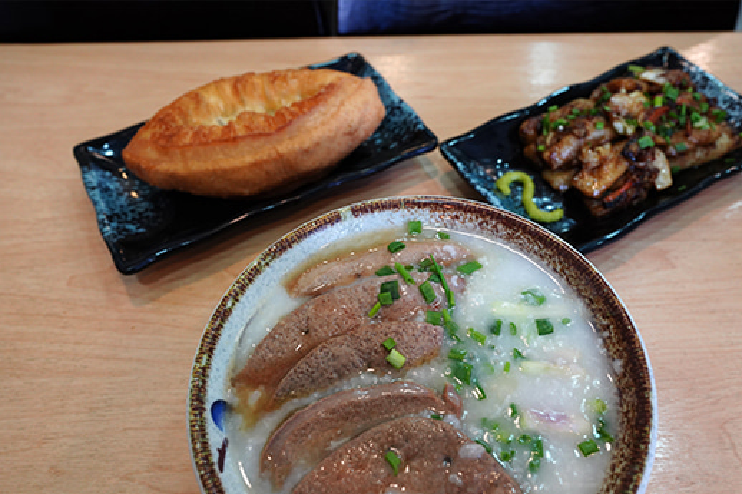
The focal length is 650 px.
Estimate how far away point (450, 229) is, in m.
0.314
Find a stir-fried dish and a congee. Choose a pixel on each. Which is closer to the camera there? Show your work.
Stir-fried dish: at (628, 138), depth ≈ 40.0 cm
Congee: at (420, 413), depth ≈ 26.1 cm
Depths: 26.1 < 40.0
Answer: congee
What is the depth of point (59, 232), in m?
0.376
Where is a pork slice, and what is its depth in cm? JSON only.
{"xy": [414, 471], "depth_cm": 24.5}
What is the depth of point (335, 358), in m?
0.269
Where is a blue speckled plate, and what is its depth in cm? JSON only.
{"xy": [198, 216], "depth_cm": 36.8}
